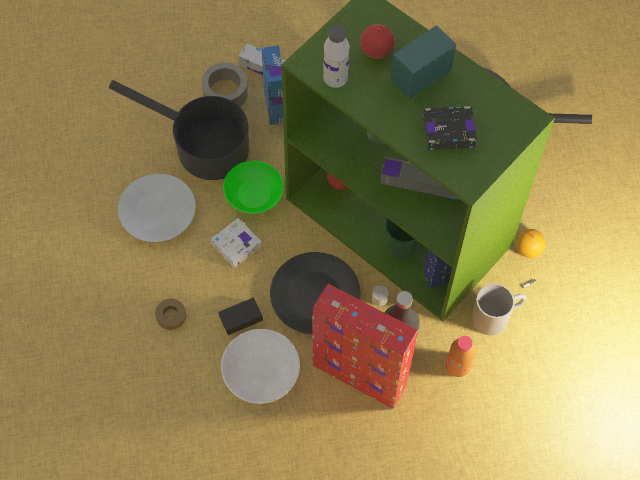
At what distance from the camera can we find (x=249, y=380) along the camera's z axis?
257.4 cm

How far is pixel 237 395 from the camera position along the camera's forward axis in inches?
98.73

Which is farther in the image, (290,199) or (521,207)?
(290,199)

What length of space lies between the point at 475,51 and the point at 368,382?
0.92 m

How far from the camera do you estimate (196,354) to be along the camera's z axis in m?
2.60

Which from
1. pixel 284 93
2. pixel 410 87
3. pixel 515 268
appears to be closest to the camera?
pixel 410 87

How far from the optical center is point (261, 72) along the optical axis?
2.92 meters

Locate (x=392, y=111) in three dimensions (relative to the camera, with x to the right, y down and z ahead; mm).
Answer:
(134, -237, 2257)

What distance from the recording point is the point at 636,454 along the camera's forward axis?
2.51 meters

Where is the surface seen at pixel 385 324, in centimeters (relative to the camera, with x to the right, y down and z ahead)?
(12.4, 15.9, 230.6)

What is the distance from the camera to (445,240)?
2430 mm

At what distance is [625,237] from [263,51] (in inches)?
35.90

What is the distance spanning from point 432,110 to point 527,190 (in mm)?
357

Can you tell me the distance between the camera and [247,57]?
2903 mm

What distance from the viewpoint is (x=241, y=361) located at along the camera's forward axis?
101.90 inches

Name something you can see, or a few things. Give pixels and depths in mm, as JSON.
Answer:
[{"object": "bottle", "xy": [460, 356], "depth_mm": 2499}]

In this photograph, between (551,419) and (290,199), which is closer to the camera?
(551,419)

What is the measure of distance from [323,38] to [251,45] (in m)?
0.62
